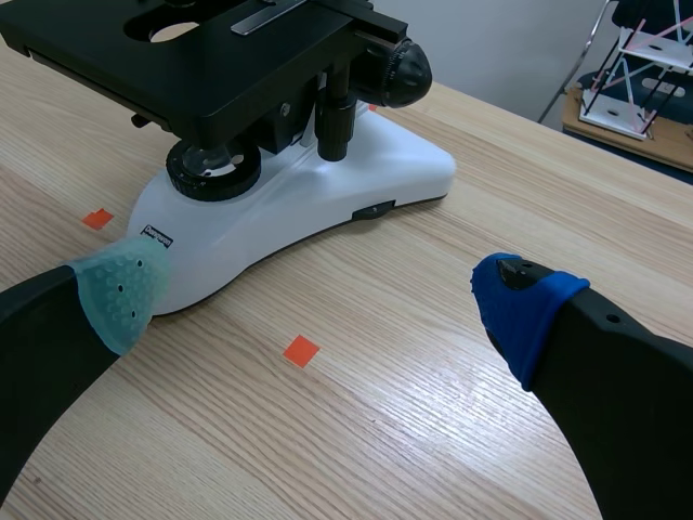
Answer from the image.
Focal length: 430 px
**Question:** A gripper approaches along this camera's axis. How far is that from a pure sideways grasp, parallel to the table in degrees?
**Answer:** 54

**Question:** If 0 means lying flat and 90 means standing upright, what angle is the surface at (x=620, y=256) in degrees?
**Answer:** 0

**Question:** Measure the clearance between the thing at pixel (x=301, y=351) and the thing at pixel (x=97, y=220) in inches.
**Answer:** 7.7

